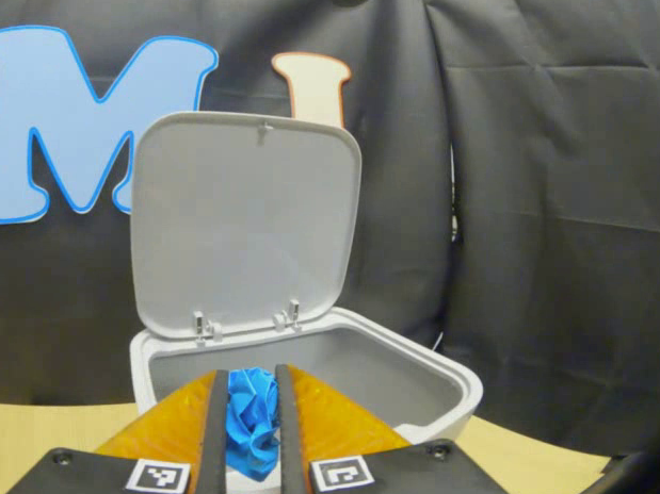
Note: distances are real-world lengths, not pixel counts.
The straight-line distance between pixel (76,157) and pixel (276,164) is 0.356m.
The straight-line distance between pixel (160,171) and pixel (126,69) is 0.364m.
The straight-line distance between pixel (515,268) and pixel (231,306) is 0.722m.
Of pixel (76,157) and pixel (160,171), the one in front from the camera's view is pixel (160,171).
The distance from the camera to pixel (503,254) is 0.794m.
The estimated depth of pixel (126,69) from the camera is 0.415m.
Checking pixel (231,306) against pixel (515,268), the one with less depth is pixel (231,306).
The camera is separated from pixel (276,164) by 0.310m.
